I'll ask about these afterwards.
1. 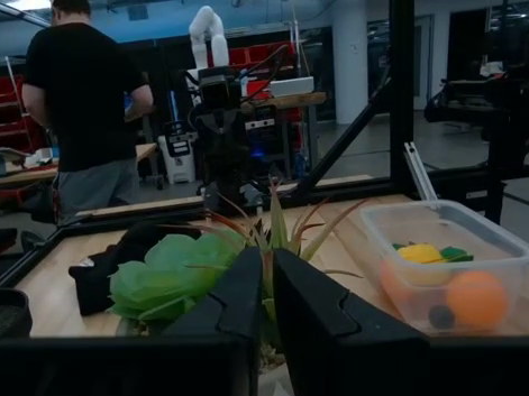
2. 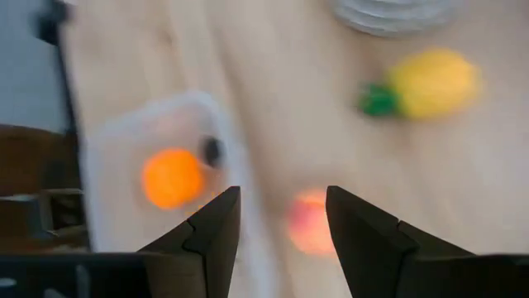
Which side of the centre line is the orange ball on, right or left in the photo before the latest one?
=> right
